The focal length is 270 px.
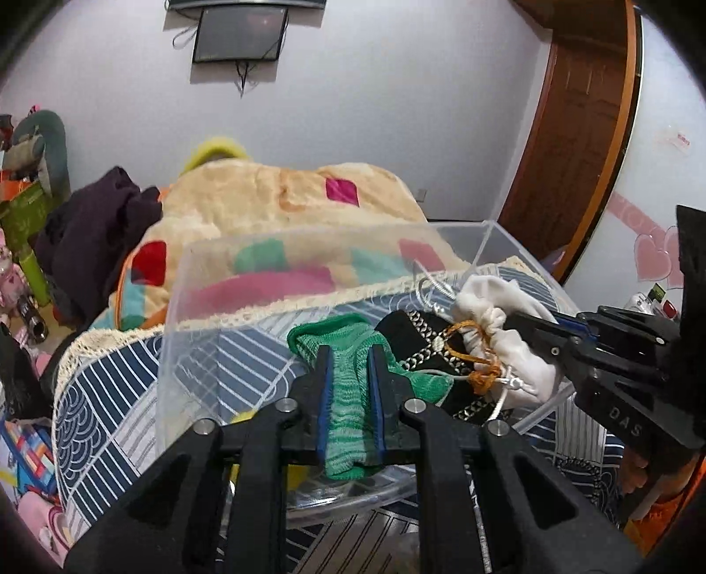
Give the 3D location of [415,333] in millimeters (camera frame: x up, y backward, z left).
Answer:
(-30, -167, -39)

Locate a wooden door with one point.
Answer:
[569,132]

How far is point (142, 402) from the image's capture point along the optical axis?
13.6cm

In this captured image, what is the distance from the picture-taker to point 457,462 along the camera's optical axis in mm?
54

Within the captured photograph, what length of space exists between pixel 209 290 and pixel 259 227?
35.9 cm

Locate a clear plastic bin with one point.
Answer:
(185, 282)

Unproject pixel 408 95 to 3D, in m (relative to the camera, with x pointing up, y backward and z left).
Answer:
(1.076, -1.242, -0.312)

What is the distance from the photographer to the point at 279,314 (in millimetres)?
213

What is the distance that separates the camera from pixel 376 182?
27.57 inches

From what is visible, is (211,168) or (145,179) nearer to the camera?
(211,168)

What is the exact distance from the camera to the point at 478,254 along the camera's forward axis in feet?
0.802

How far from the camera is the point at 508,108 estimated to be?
4.798ft

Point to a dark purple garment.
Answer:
(92, 230)

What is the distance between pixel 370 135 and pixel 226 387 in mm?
1512

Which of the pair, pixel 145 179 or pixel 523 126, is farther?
pixel 523 126

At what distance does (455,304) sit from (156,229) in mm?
534

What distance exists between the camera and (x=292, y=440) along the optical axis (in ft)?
0.219

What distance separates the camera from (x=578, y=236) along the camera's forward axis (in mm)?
943

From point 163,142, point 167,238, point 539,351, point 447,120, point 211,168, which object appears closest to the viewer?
point 539,351

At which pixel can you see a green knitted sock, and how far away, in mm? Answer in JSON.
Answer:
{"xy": [353, 397], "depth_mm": 114}

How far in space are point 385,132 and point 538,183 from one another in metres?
1.270
